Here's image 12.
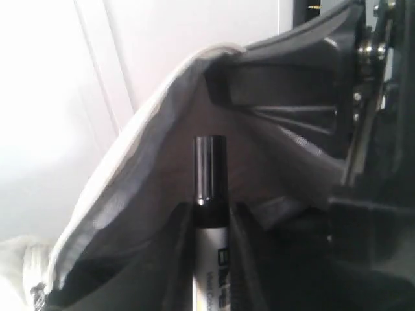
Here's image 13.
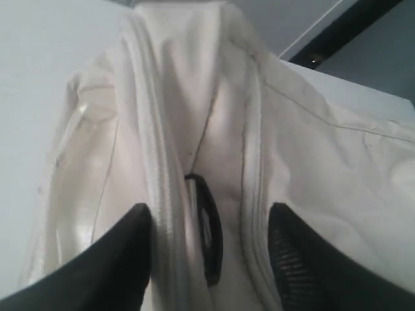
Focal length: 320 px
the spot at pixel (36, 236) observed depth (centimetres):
23
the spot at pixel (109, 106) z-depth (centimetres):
29
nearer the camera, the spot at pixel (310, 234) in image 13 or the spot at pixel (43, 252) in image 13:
spot at pixel (310, 234) in image 13
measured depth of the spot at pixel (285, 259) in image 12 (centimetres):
8
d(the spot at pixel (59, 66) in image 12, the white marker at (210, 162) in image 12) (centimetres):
43
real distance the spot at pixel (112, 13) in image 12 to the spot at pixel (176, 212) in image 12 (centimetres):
46
